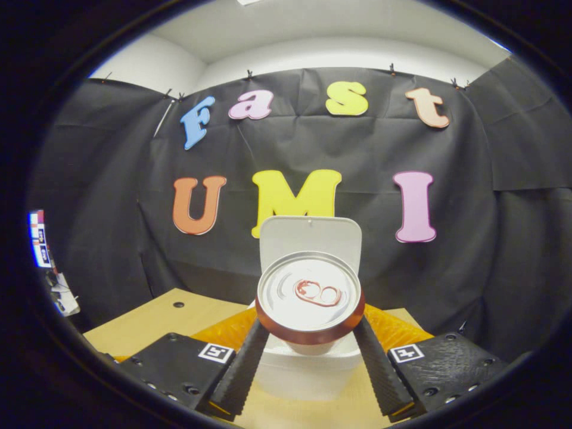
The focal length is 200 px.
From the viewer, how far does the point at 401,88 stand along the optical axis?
59.3 centimetres

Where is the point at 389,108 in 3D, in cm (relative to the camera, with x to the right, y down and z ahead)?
(43.5, -54.8, 63.2)

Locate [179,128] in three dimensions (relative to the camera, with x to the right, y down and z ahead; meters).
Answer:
(-0.655, -0.573, 0.885)

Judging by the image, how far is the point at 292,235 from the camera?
354 mm

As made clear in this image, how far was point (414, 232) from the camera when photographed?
593 millimetres

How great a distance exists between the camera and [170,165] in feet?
2.847

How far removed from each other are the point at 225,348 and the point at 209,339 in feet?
0.058

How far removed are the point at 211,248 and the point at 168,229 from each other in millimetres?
295

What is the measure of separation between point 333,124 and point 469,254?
0.883 metres

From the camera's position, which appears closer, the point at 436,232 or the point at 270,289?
the point at 270,289

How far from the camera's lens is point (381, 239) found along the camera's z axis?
25.08 inches

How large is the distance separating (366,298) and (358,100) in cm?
98.8

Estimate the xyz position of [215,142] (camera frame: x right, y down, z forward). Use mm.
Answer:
(-353, -397, 827)

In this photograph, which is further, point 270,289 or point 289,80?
point 289,80

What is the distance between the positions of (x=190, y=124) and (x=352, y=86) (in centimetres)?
87.9

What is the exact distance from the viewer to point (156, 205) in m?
0.852

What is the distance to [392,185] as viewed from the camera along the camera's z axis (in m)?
0.630

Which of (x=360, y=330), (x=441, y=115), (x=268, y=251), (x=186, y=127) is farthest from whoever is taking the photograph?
(x=186, y=127)

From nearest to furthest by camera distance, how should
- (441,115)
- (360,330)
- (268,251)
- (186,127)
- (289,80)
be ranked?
(360,330) < (268,251) < (441,115) < (289,80) < (186,127)

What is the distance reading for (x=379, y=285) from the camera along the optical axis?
0.648 metres

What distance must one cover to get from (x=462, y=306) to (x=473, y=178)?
0.690m

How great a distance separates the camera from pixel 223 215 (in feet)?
2.617

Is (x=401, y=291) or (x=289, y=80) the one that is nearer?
(x=401, y=291)
